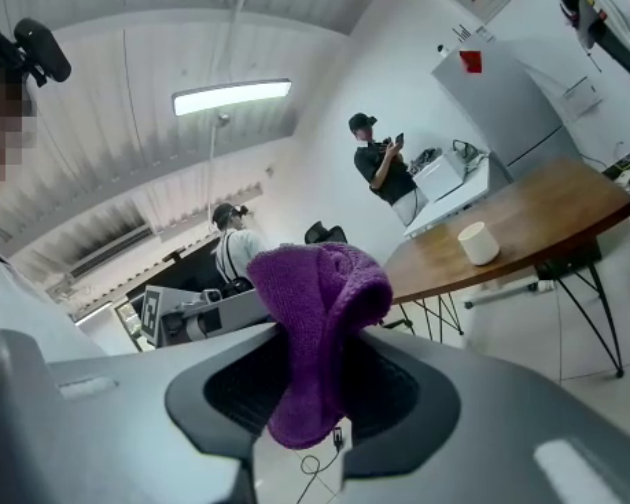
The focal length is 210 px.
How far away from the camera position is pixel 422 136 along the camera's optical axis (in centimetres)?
191.0

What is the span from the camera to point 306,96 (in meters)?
2.576

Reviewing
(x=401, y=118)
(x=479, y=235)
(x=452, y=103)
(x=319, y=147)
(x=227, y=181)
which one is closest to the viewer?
(x=479, y=235)

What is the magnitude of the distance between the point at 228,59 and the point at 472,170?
2.497 metres

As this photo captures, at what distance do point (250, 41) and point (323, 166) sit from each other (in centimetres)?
202.9

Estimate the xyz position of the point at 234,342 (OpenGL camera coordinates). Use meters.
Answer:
(-0.034, -0.039, -0.083)

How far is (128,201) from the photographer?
7.405 ft

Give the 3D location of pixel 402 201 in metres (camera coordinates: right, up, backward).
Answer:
(0.793, 0.447, -1.728)

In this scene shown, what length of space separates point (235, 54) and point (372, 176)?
184.4 centimetres

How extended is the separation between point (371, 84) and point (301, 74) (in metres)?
0.978

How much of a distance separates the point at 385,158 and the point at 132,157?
2.676 m

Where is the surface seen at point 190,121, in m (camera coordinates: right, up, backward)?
(-1.445, 1.444, -1.869)

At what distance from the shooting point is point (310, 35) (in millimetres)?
1613

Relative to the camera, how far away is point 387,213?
9.135ft

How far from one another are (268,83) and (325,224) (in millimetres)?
2568

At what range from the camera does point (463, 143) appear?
1653 millimetres

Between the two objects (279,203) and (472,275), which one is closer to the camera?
(472,275)

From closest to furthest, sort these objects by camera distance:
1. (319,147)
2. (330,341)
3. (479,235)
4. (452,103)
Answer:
(330,341)
(479,235)
(452,103)
(319,147)

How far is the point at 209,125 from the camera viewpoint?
2132mm

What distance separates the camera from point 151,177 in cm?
201.8

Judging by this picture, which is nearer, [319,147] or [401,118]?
[401,118]

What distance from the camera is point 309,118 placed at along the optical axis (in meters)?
2.778

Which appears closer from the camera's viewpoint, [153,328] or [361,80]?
[153,328]
